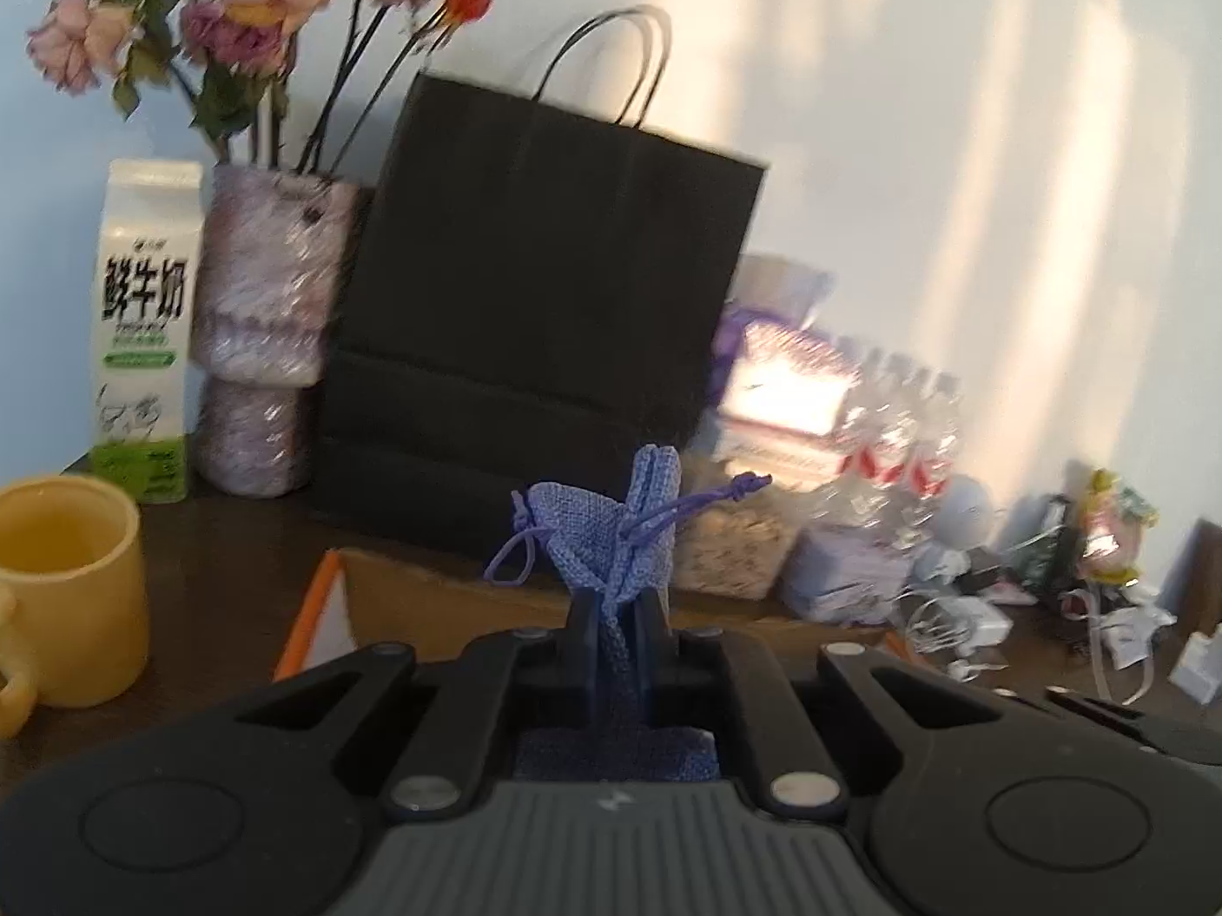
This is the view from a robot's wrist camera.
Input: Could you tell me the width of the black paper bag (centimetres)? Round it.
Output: 26
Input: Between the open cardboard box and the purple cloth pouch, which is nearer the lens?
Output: purple cloth pouch
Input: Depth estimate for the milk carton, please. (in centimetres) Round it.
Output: 33
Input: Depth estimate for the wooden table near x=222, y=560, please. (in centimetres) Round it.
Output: 36
